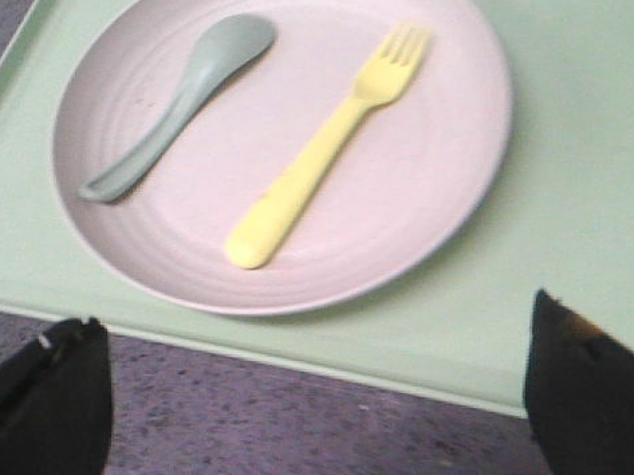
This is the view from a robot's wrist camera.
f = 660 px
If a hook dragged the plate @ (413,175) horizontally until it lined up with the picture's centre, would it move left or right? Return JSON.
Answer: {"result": "left"}
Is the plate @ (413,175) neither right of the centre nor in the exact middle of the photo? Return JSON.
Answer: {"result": "no"}
